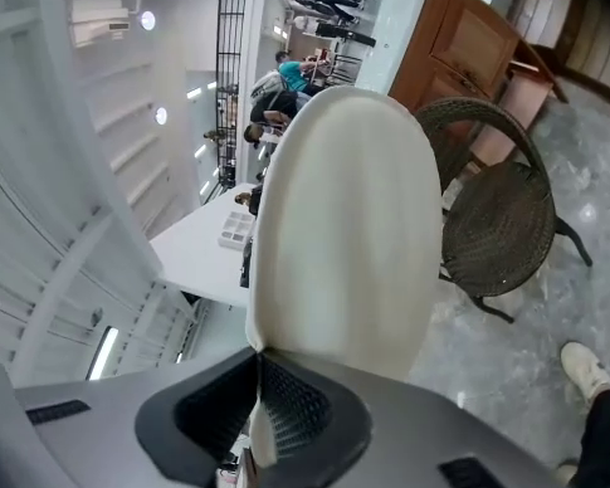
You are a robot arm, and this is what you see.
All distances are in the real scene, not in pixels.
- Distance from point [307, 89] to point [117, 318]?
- 4.65 meters.
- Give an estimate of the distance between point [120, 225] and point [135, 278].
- 1.11 meters.
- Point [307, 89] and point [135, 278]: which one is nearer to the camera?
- Point [135, 278].
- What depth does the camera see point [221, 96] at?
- 5.17 meters.
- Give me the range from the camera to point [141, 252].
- 2.04 meters.
